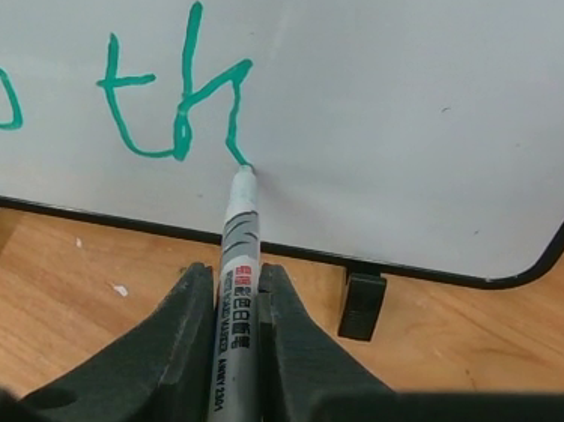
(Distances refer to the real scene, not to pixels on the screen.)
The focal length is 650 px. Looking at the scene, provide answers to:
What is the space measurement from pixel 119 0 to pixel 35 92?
4.6 cm

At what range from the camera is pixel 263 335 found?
0.101m

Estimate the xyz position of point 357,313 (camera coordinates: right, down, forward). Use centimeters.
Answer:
(2.7, 3.7, 23.4)

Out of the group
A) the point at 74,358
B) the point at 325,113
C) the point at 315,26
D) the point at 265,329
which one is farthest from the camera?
the point at 74,358

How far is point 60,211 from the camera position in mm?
239

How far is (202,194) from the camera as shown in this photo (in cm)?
22.4

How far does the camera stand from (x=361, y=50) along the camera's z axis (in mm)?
175

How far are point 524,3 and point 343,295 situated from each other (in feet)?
0.414

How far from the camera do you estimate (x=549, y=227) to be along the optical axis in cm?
21.6

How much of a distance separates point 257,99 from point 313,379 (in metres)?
0.122

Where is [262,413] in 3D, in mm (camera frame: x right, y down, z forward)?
(-3, 34, 108)

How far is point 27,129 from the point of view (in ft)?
0.691

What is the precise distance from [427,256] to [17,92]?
0.149m

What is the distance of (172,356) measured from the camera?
0.091 metres

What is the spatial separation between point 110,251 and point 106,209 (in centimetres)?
3.3

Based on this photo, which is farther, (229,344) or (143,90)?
(143,90)

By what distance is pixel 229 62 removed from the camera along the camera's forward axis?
0.183 m

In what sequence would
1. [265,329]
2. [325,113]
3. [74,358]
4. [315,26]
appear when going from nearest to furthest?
[265,329], [315,26], [325,113], [74,358]

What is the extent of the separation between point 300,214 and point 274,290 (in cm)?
10.2

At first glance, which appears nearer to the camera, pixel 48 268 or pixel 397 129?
pixel 397 129

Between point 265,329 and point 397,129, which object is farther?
point 397,129

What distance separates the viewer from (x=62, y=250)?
0.858 feet

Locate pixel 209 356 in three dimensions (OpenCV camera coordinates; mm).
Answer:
(-13, 27, 120)
